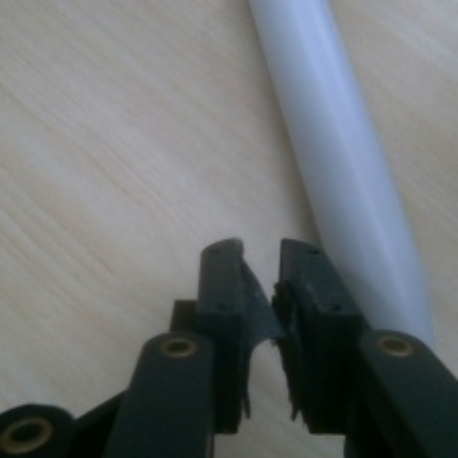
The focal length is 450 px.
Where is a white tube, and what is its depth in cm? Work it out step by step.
Position in the image: (367, 242)
Edges: (305, 183), (383, 159)
Size in pixels = √((383 − 305)² + (183 − 159)²) = 82 px
Real size ≈ 2.5 cm
Distance = focal length × real size ÷ size in pixels = 450 × 2.5 ÷ 82 = 13.7 cm
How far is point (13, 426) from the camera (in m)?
0.06
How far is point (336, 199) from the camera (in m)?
0.14
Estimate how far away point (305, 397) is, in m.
0.08
